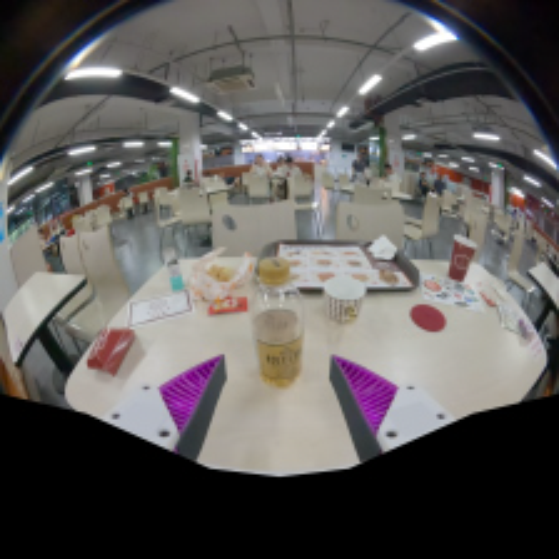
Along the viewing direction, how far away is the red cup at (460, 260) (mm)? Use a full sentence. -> Looking through the camera, the red cup at (460, 260) is about 466 mm away.
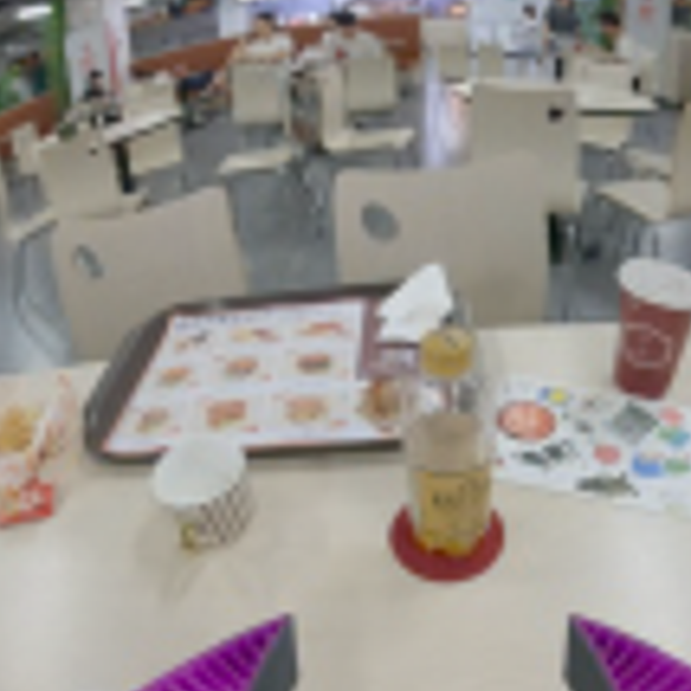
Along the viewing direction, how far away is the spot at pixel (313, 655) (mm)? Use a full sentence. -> Looking through the camera, the spot at pixel (313, 655) is about 348 mm away.
